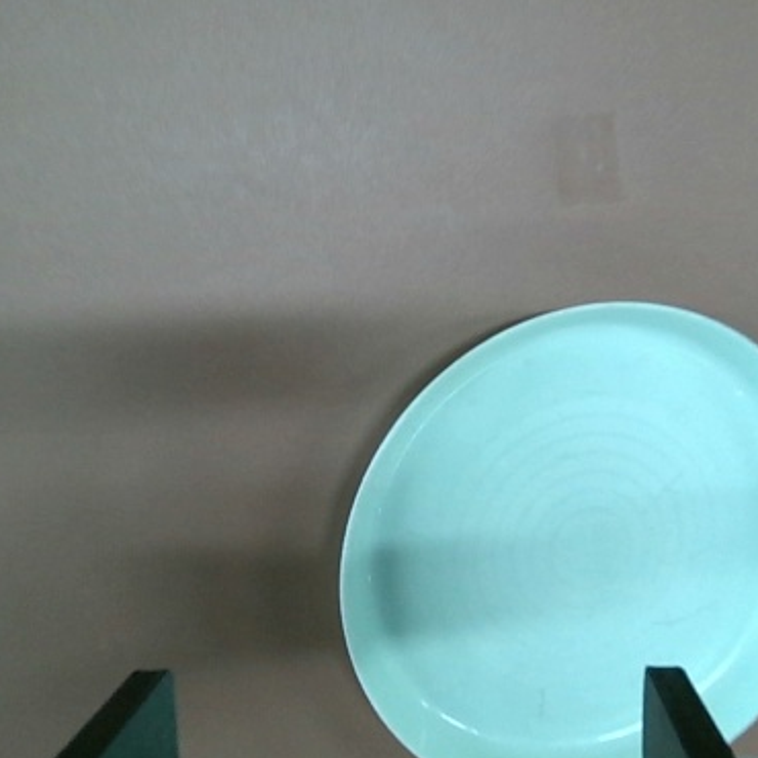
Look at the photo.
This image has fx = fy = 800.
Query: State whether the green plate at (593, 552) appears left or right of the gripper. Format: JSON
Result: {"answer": "right"}
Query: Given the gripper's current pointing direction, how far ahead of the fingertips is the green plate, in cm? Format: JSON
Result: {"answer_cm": 12.4}
